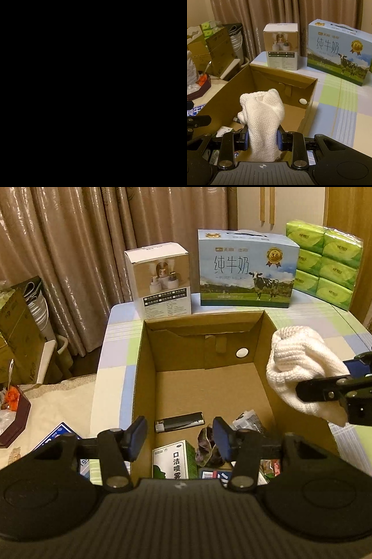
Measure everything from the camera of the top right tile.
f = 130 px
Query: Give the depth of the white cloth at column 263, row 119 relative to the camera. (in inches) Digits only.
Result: 4.7
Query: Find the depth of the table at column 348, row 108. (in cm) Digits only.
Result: 40.1
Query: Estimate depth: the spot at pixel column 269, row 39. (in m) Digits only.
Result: 0.472
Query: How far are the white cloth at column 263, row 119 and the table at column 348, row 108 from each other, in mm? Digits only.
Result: 385
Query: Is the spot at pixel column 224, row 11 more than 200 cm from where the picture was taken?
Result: nope
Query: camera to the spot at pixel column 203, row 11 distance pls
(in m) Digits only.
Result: 1.297
